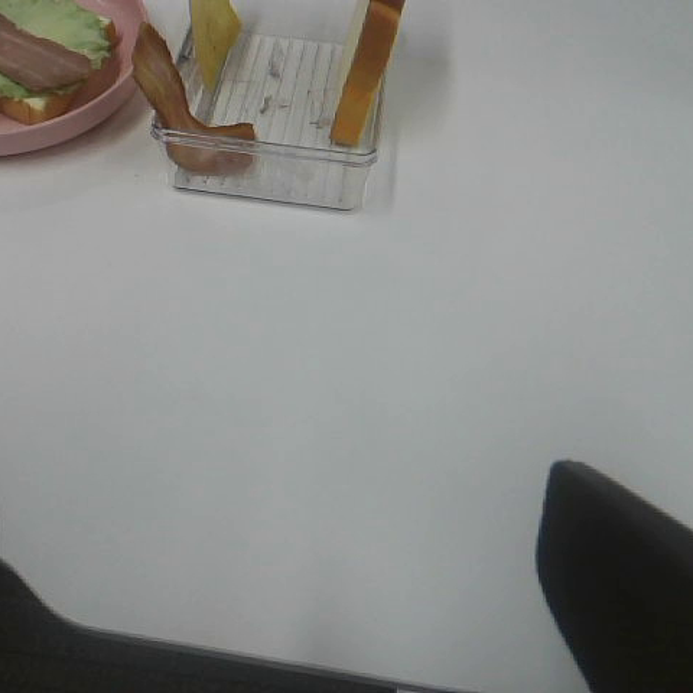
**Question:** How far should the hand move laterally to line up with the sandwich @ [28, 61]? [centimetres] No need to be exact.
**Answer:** 15 centimetres to the left, approximately.

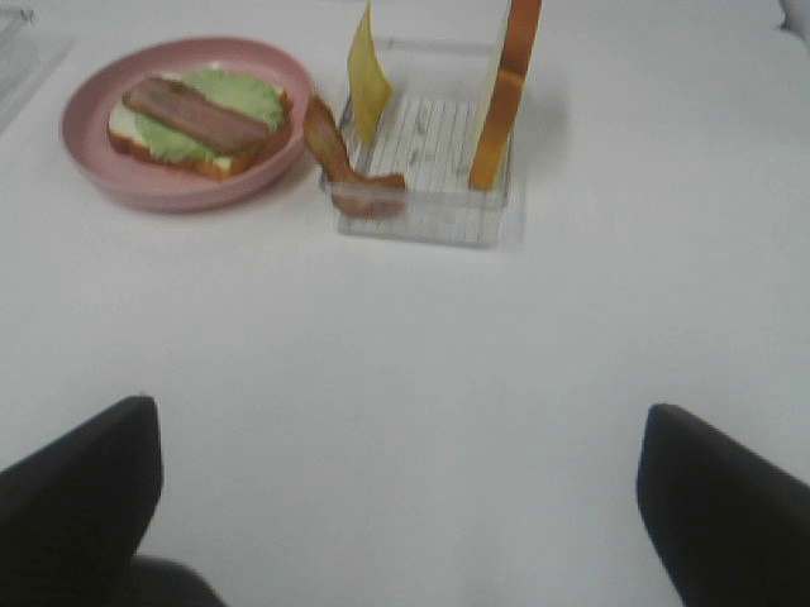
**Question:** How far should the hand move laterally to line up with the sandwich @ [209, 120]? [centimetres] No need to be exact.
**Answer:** 15 centimetres to the left, approximately.

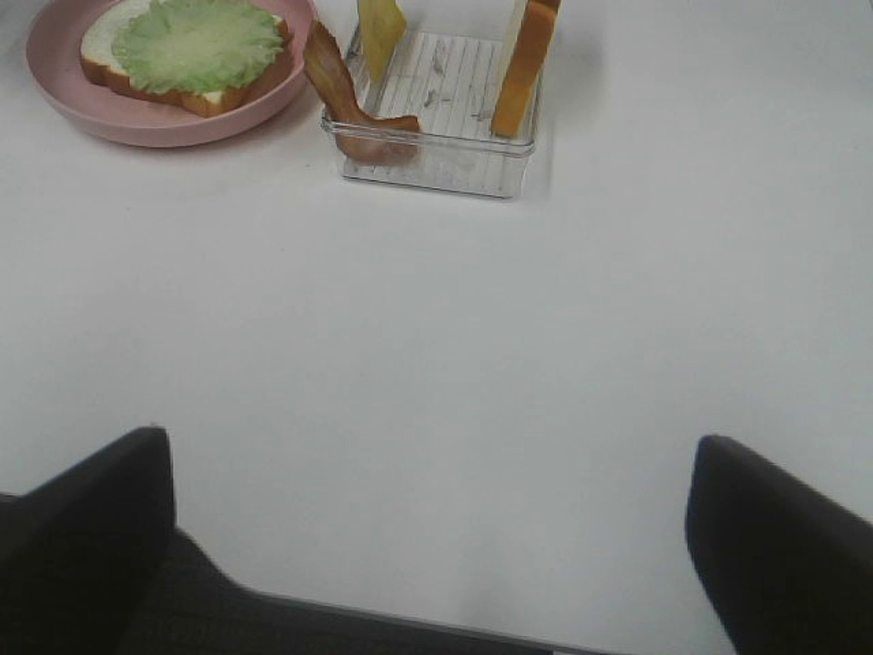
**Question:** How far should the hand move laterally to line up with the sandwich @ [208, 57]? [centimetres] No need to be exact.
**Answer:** 15 centimetres to the left, approximately.

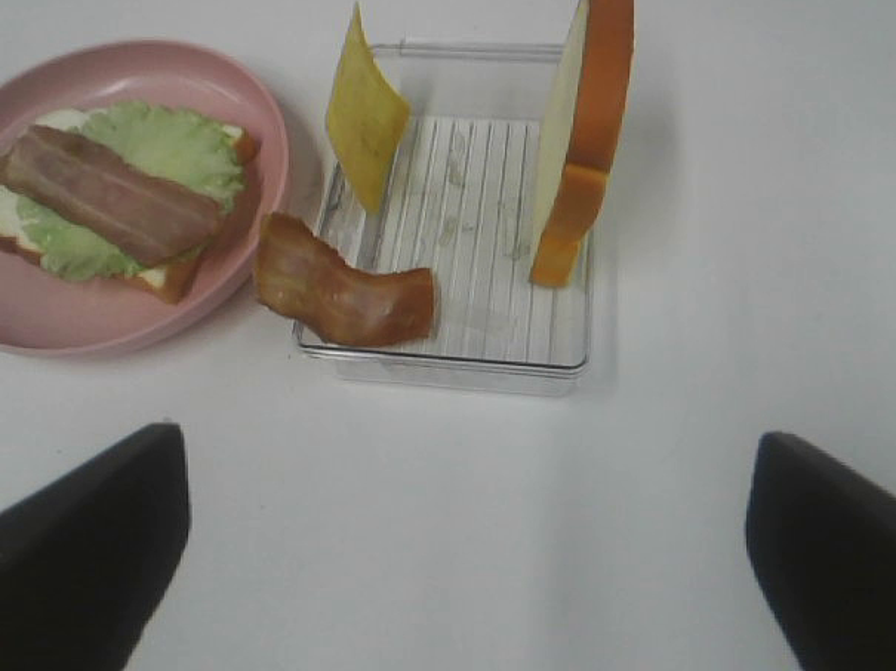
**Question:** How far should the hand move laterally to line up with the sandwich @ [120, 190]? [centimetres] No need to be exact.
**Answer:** 18 centimetres to the left, approximately.

